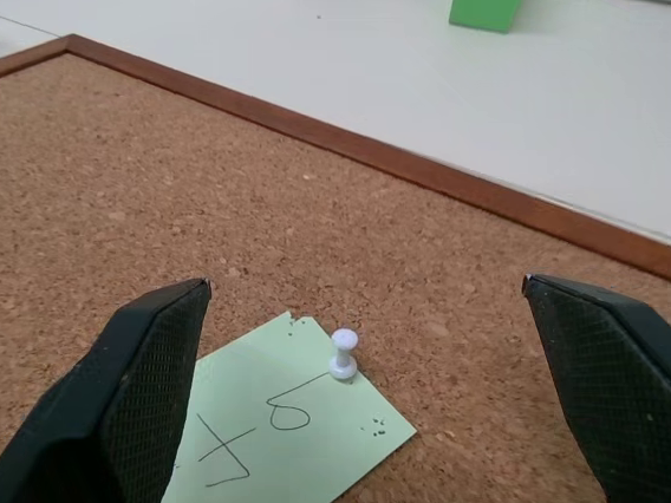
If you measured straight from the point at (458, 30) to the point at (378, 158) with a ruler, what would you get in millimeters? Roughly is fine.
221

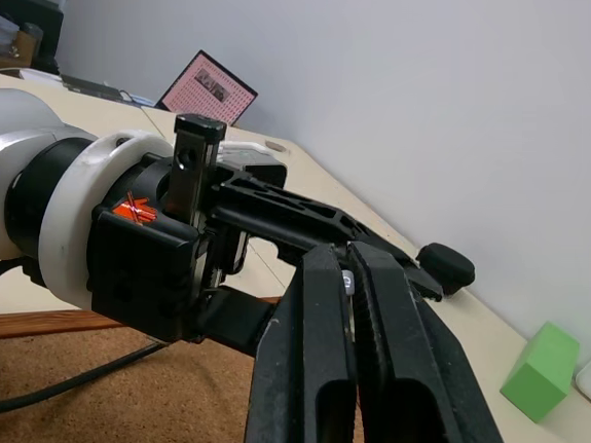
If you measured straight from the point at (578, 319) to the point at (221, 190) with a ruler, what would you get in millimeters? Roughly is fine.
670

